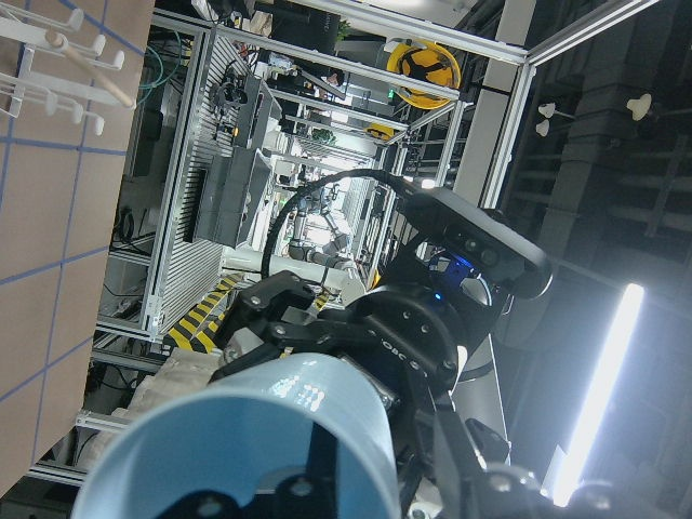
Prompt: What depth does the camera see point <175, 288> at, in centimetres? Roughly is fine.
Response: 210 cm or so.

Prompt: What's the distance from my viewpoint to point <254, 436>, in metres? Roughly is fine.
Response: I'd estimate 0.18 m.

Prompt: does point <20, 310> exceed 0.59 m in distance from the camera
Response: Yes

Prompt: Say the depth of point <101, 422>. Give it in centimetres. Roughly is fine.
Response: 136 cm or so.

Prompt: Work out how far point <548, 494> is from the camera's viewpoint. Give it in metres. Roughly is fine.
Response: Approximately 0.11 m.

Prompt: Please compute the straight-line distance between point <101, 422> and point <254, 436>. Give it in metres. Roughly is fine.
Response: 1.39 m or so.

